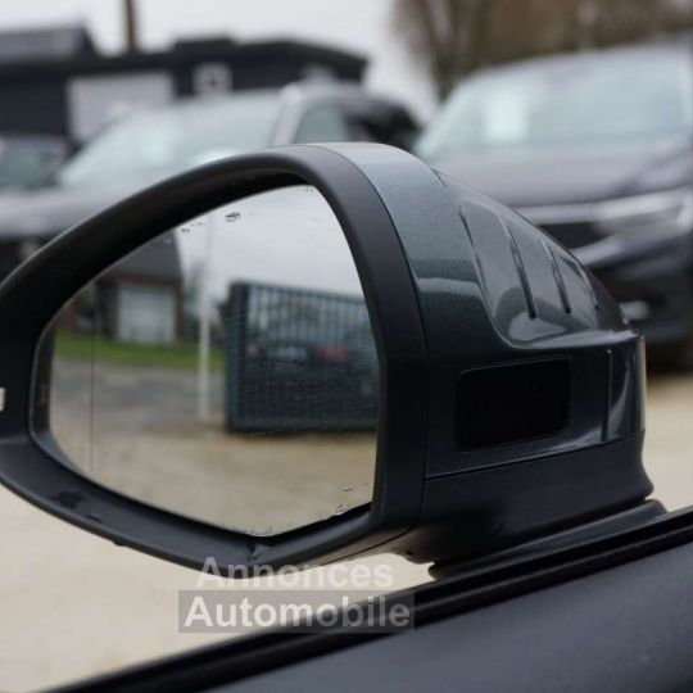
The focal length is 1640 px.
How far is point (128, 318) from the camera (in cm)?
61.8
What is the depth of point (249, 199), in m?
0.570
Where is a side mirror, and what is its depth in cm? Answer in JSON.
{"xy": [307, 370], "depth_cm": 56.9}
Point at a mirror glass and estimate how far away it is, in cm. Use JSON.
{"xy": [223, 371], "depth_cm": 59.9}
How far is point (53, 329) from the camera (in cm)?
60.0
